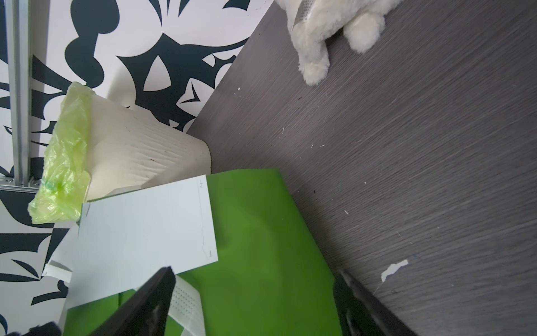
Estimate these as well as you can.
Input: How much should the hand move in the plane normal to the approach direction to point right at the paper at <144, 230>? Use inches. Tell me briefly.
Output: Go 4.3 inches left and 1.6 inches down.
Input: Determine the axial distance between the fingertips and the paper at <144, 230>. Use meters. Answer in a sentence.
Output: The fingertips would draw level with the paper at <144, 230> after a forward move of 0.073 meters.
